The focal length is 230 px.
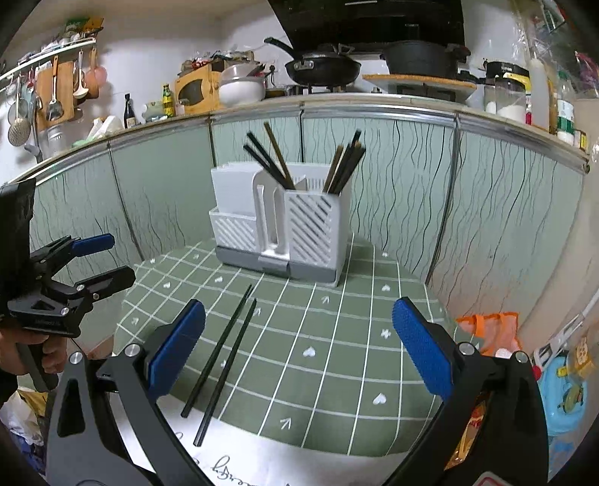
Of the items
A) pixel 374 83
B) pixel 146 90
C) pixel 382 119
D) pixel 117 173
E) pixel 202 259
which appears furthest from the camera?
pixel 146 90

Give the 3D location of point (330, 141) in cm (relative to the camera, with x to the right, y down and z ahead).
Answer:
(9.1, -29.4, 62.6)

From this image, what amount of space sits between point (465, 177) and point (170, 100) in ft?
4.939

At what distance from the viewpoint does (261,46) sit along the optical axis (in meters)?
1.084

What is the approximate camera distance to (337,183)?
10.92 inches

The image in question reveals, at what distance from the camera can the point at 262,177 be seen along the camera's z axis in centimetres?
35.2

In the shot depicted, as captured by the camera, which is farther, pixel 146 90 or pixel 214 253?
pixel 146 90

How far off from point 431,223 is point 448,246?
8.5 cm

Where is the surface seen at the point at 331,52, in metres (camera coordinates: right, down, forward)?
(0.128, -0.735, 0.666)

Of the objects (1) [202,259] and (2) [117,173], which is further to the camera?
(2) [117,173]

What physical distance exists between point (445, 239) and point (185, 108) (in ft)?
4.548

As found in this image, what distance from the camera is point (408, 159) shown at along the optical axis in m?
0.529

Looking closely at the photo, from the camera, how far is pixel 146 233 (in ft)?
2.432

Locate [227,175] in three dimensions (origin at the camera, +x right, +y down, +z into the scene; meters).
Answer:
(-0.123, -0.115, 0.372)

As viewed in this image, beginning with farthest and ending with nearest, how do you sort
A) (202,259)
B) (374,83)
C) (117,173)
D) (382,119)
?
(374,83) → (117,173) → (382,119) → (202,259)

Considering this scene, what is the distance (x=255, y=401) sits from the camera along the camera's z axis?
219 millimetres

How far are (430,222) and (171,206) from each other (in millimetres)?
910

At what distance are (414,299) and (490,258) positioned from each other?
377 millimetres

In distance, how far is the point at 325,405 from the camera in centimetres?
21.2

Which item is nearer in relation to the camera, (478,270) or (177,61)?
(478,270)

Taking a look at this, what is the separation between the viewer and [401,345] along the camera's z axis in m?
0.273

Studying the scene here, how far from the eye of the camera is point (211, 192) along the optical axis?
0.976 meters

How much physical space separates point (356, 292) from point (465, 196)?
394 mm
